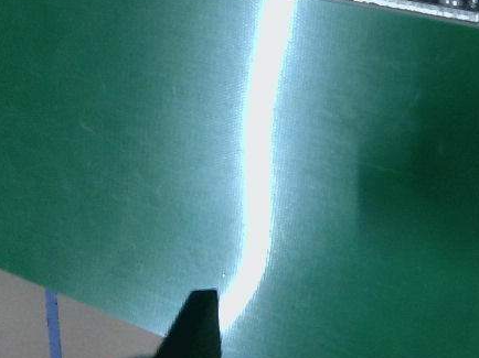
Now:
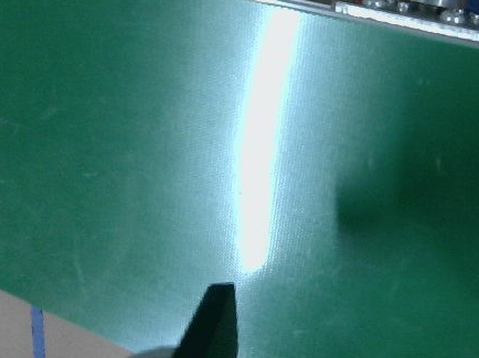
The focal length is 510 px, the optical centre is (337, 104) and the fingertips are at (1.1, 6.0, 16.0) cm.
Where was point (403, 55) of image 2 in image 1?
[404, 37]
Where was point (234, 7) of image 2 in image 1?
out of view
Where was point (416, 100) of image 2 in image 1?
[417, 79]
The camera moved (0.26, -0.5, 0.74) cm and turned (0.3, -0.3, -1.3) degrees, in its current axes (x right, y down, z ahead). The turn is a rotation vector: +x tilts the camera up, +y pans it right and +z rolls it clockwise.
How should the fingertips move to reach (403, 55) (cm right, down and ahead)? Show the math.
Match in image 1: (404, 37)
Lens distortion: small
With the camera's turn undone = (404, 37) rotated by (-0.3, 0.3, 1.3) degrees = (408, 41)
Shift in y = 41 - 55 = -14 px
Pixels from centre = 41 - 104 = -63 px
Depth = (focal length × move down - pixels from centre × move ahead) / shift = (510 × (-0.5) - (-63) × 0.74) / (-14) = (-255 - (-46.62)) / (-14) = -208.38 / (-14) = 14.9 cm
Right of the camera = (x - centre x) × depth / focal length = (403 - 337) × 14.9 / 510 = 1.9 cm
Down from the camera = (y - centre y) × depth / focal length = (55 - 104) × 14.9 / 510 = -1.4 cm
Offset = (right, down, depth) - fingertips = (1.9, -1.4, 14.9) - (1.1, 6.0, 16.0) = (0.8, -7.4, -1.1) cm
Between the fingers? no
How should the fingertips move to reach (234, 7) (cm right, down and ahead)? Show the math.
Match in image 1: out of view, so can't triangulate
Depth ≈ 16.5 cm
Right of the camera = (x - centre x) × depth / focal length = (234 - 337) × 16.5 / 510 = -3.3 cm
Down from the camera = (y - centre y) × depth / focal length = (7 - 104) × 16.5 / 510 = -3.1 cm
Offset = (right, down, depth) - fingertips = (-3.3, -3.1, 16.5) - (1.1, 6.0, 16.0) = (-4.4, -9.1, 0.5) cm
Between the fingers? no
